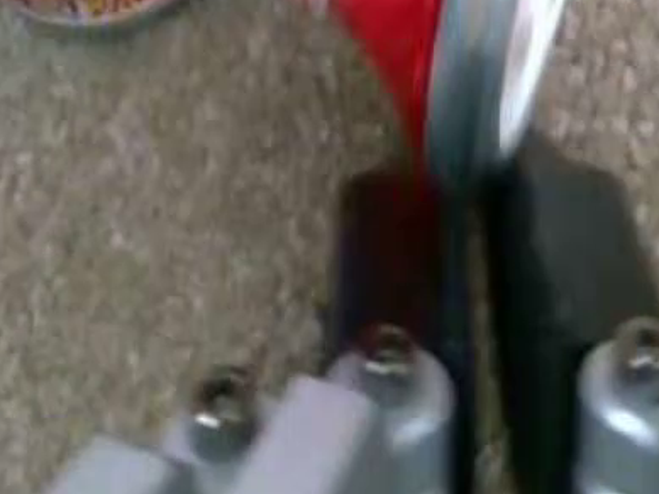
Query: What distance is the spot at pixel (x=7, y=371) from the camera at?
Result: 5 in.
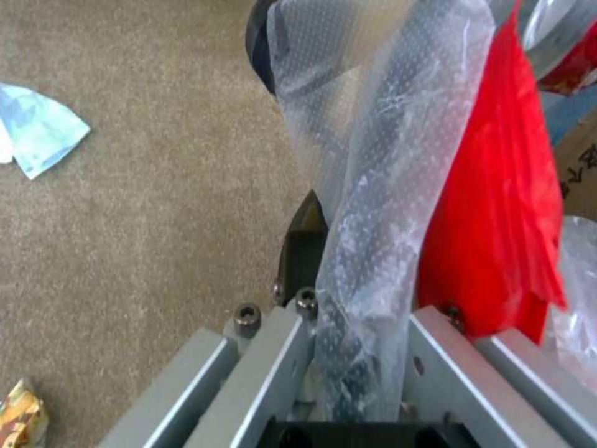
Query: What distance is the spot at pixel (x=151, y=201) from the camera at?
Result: 16 in.
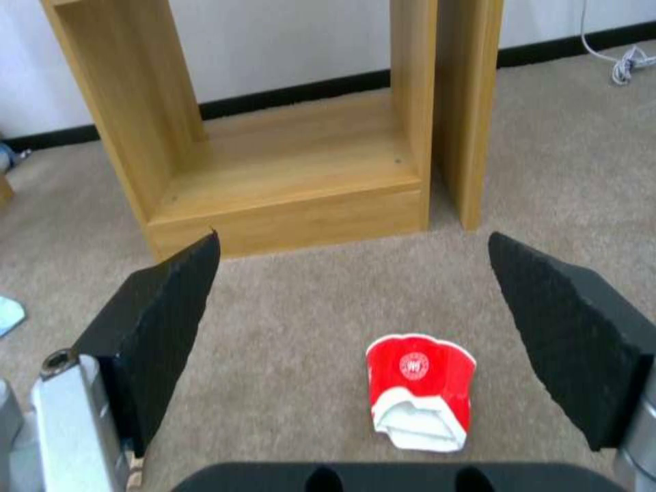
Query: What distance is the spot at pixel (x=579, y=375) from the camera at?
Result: 3 in.
